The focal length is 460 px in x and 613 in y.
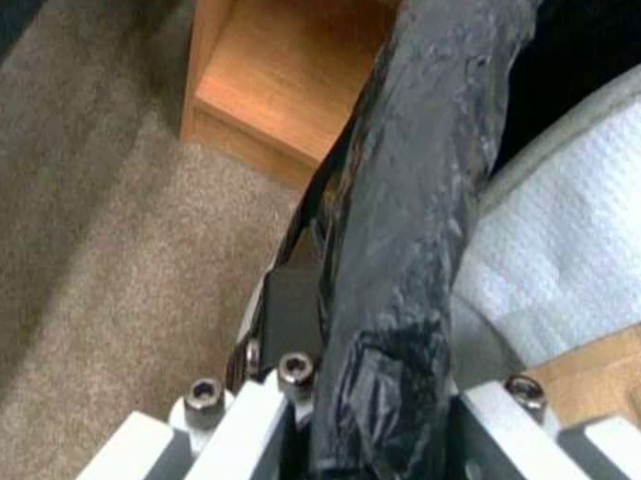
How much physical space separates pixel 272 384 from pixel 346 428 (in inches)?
0.94

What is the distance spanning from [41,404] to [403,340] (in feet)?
1.61

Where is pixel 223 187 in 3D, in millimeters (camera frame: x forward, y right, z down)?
(601, -129, -51)

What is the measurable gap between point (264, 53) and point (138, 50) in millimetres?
179

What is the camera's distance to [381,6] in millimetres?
736

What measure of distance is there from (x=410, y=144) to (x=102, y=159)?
559 millimetres

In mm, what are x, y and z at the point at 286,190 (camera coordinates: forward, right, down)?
(632, -49, -50)

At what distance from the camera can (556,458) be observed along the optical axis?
74 mm

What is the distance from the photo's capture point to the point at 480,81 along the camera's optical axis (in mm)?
86

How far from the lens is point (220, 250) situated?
569 millimetres

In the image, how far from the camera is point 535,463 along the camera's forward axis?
0.07 meters

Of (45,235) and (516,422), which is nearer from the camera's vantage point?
(516,422)

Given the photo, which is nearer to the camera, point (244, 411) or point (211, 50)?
point (244, 411)

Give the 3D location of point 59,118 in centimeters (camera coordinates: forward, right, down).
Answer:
(55.8, -32.9, -11.6)

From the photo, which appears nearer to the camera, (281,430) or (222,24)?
(281,430)

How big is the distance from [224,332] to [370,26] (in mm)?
415

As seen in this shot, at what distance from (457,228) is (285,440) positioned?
43 mm

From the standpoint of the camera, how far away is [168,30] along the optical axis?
0.66 meters

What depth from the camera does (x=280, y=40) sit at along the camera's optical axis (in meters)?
0.65

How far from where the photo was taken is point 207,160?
1.992 ft

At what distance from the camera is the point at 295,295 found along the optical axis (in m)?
0.12
